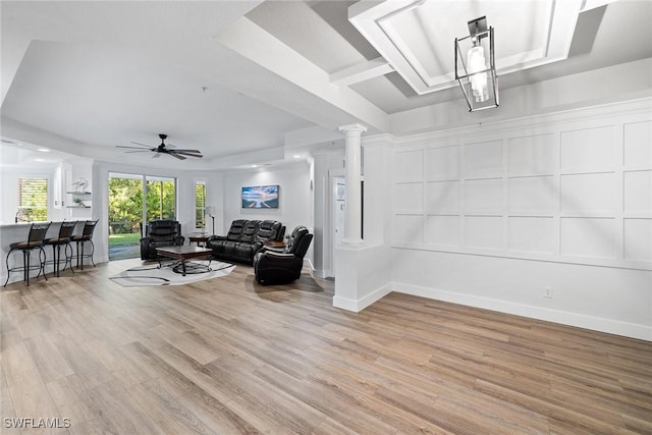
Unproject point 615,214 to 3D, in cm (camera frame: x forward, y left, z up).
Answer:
(298, -313, 3)

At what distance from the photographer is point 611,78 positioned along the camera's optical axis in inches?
109

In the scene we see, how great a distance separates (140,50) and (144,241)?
20.6 ft

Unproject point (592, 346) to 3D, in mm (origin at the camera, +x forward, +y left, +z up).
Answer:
(2703, -2609, -1267)

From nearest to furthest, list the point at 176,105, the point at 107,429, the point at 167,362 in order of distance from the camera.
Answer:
the point at 107,429 < the point at 167,362 < the point at 176,105

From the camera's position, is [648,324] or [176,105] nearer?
[648,324]

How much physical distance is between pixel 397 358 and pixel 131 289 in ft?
14.2

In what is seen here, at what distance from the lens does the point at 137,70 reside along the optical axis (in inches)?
119

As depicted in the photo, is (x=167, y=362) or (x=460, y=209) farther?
(x=460, y=209)

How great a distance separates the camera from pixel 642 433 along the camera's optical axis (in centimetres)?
167

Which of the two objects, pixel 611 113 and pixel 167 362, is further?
pixel 611 113

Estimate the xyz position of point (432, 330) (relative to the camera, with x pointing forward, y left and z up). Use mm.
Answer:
(3076, -1187, -1260)

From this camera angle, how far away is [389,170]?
4.45 metres

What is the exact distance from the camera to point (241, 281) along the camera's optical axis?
202 inches

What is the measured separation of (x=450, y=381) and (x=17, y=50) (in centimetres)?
409

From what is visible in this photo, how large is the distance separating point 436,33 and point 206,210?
832 cm

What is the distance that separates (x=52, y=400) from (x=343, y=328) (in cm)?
243

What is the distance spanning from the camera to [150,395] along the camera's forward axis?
6.48ft

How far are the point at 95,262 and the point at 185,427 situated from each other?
6983 millimetres

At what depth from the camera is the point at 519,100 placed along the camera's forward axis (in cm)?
323

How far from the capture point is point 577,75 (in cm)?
292

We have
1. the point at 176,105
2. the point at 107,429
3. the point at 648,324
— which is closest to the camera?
the point at 107,429

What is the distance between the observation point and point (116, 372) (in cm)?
224
